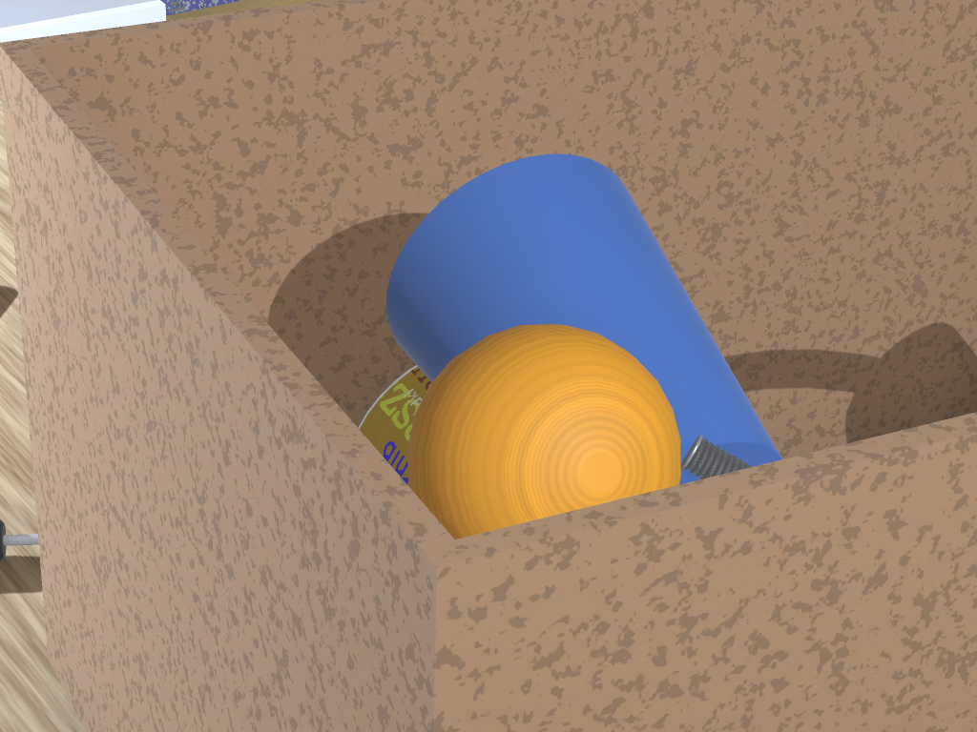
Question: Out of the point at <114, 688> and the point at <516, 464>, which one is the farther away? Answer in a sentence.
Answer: The point at <114, 688> is deeper.

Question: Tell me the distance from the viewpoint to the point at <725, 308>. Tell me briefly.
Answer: 31.6 in from the camera.

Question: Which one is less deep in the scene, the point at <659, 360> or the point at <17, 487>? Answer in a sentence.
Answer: That would be the point at <659, 360>.

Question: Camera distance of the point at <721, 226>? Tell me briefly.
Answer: Somewhere near 30.8 in.

